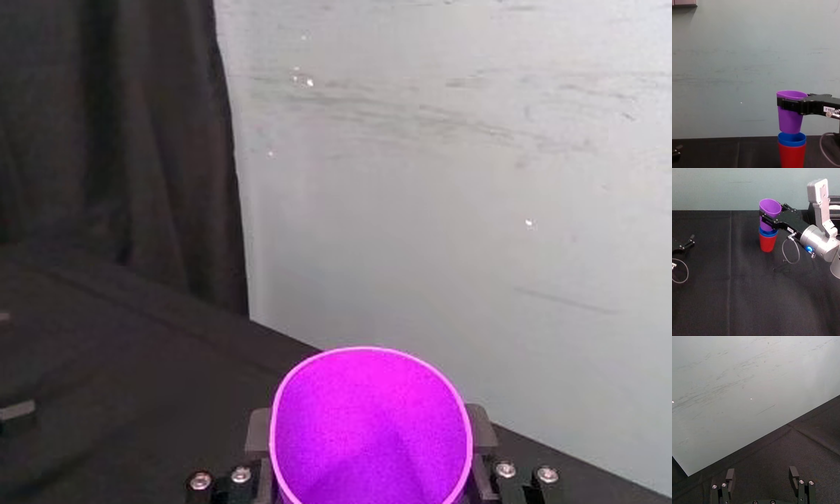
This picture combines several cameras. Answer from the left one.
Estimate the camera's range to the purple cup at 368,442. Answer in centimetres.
19.3 centimetres.
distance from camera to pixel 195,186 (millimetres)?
Depth: 879 millimetres.
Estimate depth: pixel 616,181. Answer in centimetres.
Close to 59.9 centimetres.
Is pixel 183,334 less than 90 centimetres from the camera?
yes
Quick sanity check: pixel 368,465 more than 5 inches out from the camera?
yes
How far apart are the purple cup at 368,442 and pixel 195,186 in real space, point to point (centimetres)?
Somewhere around 73.9 centimetres.
